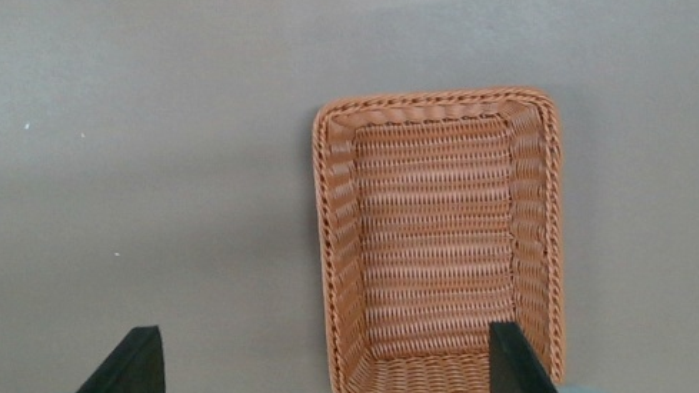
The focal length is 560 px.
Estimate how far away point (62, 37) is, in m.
0.627
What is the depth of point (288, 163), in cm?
62.6
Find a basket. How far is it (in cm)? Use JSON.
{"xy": [438, 183], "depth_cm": 61.4}
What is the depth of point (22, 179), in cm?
65.0
